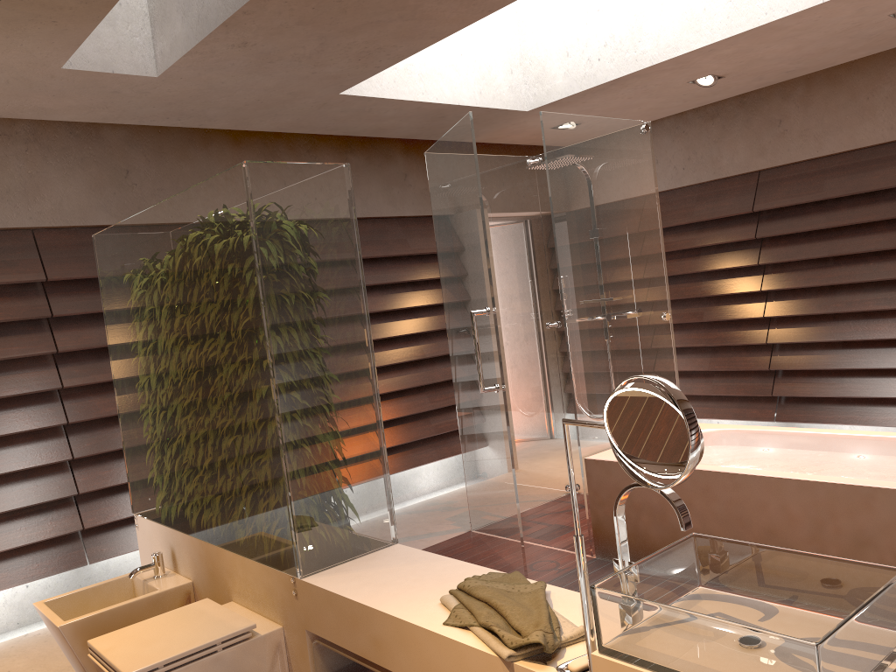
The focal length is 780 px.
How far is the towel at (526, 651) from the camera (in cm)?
178.2
